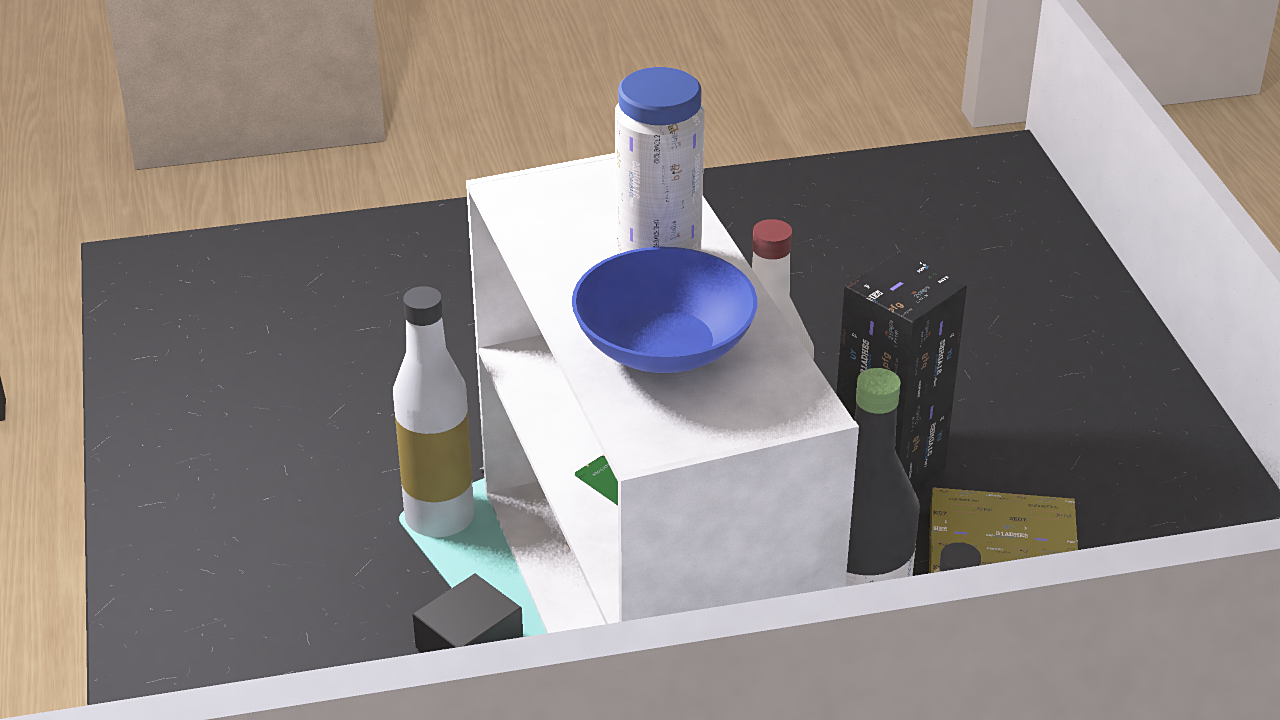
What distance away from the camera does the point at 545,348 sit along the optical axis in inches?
67.08

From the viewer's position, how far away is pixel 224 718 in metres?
0.928

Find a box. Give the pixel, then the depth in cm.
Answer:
[911,343], 168.9 cm

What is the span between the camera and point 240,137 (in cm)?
333.0

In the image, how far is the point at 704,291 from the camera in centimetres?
146.9

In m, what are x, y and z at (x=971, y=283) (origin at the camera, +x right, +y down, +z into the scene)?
(0.329, -0.076, 2.060)

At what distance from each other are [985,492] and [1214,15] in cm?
186.7

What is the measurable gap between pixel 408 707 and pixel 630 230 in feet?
1.941

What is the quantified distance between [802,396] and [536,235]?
0.267 m

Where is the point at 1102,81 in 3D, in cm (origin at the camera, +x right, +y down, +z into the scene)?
(46.3, -27.9, 207.7)

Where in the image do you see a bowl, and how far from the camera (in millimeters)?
(664, 308), 1472 millimeters

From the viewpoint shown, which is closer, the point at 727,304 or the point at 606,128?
the point at 727,304

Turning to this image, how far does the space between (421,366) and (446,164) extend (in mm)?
1709

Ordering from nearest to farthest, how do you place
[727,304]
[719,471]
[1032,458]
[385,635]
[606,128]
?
[719,471], [727,304], [385,635], [1032,458], [606,128]

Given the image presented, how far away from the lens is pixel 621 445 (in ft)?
4.468

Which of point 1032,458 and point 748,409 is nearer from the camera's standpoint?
point 748,409

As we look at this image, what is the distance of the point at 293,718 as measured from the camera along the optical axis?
3.076 ft

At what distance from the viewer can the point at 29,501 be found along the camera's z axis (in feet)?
8.871

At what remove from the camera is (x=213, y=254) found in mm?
2099
